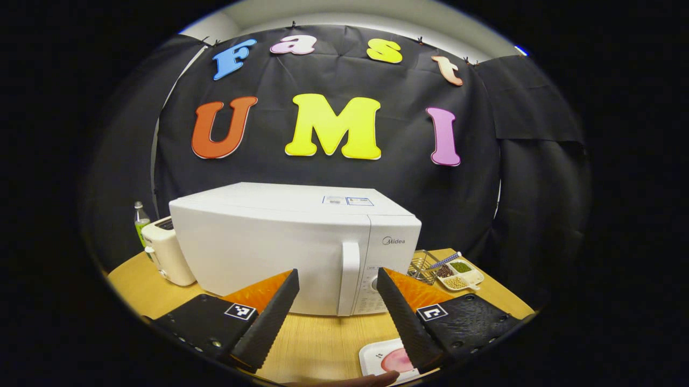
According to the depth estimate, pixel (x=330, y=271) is 20.9 cm from the camera.
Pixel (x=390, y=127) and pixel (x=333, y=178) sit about 31.0 cm from each other.
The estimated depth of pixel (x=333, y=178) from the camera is 58.8 cm.
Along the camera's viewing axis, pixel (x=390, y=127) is 58.5 cm out.
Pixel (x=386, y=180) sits 59.8 cm from the camera.
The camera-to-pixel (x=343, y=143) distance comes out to 58.1 cm.
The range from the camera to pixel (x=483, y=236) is 64.8 cm.
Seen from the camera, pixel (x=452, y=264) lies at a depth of 40.7 cm.
